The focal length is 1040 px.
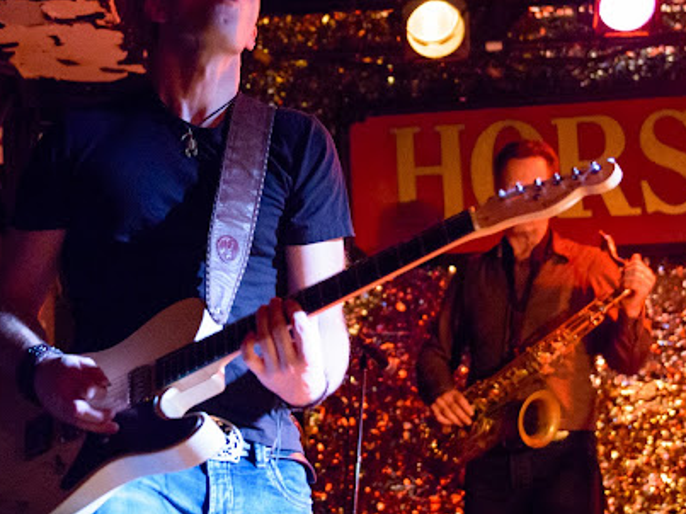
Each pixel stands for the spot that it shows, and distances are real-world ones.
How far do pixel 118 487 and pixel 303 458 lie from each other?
383 mm

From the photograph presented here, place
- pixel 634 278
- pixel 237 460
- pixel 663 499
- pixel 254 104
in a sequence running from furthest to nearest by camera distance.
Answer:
pixel 663 499 > pixel 634 278 > pixel 254 104 > pixel 237 460

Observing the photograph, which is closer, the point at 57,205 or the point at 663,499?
the point at 57,205

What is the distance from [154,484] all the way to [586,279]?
10.5 feet

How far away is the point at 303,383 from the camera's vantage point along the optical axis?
1929 millimetres

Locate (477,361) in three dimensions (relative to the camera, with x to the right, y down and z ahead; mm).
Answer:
(616, 480, 4792)

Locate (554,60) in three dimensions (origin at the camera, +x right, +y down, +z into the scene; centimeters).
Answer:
(129, -120, 637)

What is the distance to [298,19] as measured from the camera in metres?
6.50

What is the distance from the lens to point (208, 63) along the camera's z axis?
248 cm

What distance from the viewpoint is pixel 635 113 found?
242 inches

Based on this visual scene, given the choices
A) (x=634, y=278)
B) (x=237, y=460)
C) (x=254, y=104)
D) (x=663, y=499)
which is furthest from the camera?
(x=663, y=499)

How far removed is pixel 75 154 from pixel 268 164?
1.34 feet

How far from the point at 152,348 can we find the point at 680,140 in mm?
4758

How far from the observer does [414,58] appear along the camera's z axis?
595 cm

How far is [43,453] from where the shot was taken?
2085mm

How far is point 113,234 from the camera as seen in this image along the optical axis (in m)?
2.11

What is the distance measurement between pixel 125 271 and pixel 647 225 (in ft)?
14.6

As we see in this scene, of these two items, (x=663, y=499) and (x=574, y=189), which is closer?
(x=574, y=189)

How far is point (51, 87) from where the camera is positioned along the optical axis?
5.54m

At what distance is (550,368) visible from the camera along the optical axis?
449cm

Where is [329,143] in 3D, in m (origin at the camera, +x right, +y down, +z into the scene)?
(-0.03, -0.26, 2.38)

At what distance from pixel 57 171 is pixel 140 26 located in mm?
3090
